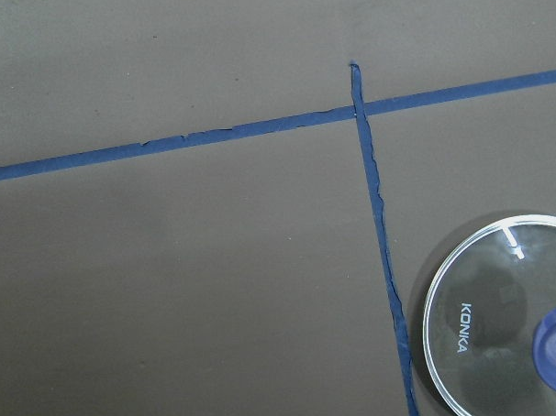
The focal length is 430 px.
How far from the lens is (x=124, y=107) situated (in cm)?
32.7

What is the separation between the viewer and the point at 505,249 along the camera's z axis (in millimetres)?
321

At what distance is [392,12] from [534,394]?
1.020 ft

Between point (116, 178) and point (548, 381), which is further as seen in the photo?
point (116, 178)

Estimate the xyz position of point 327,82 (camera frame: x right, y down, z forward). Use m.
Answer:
(0.038, -0.096, 0.327)

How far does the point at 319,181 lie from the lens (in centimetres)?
32.5

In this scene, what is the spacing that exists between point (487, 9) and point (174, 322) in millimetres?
340

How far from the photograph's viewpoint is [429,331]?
319mm

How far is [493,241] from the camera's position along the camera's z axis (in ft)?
1.05

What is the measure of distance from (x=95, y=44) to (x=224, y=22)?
99mm

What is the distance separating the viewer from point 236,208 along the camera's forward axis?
32.5cm

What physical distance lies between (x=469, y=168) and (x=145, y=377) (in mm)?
294

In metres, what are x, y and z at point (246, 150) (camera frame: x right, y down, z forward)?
(-0.024, -0.044, 0.326)

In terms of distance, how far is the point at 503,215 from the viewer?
32.5cm

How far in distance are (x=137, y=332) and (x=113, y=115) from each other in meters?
0.17

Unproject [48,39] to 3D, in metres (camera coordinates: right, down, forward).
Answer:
(-0.175, -0.128, 0.328)

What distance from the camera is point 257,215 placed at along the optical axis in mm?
325

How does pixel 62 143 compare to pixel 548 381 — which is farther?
pixel 62 143

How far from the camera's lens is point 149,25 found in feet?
1.08

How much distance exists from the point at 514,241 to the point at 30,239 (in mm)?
366

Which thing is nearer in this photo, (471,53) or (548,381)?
(548,381)
